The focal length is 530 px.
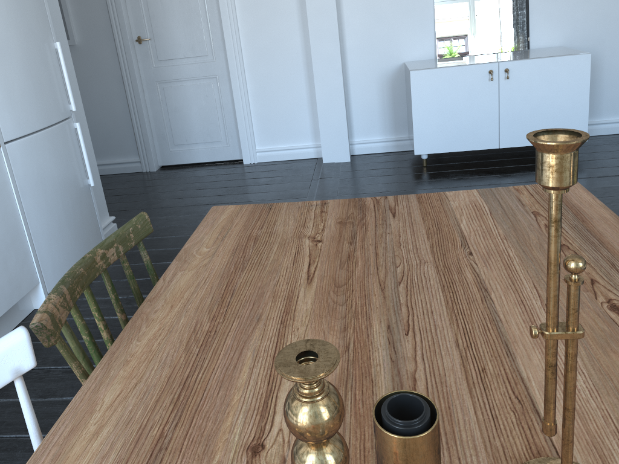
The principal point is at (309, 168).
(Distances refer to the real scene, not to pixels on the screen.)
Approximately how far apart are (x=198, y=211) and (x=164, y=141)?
4.34ft

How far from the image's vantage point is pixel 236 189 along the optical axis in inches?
156

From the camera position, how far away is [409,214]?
1358 millimetres

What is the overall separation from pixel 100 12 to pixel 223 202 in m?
1.98

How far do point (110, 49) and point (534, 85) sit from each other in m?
3.33

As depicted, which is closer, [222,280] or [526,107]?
[222,280]

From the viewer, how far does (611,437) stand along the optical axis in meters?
0.64

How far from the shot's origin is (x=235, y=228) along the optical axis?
1.39m

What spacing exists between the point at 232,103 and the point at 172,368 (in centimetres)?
381

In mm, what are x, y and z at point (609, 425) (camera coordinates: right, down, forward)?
(369, 317, 656)

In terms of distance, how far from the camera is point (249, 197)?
12.4 feet

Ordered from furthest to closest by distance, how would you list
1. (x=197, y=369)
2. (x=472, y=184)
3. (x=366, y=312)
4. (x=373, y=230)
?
(x=472, y=184), (x=373, y=230), (x=366, y=312), (x=197, y=369)

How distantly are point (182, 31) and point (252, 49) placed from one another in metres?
0.61

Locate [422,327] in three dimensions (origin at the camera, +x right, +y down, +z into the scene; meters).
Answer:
(0.19, 0.27, 0.89)

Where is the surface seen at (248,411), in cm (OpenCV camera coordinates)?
(-9, 34, 75)

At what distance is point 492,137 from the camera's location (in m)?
3.80

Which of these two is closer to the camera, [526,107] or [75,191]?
[75,191]

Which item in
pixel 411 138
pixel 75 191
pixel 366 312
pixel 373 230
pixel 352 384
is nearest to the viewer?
pixel 352 384

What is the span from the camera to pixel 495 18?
160 inches

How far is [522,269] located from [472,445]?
1.51ft

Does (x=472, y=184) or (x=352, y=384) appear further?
(x=472, y=184)

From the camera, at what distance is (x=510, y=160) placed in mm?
3914

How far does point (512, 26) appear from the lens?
160 inches
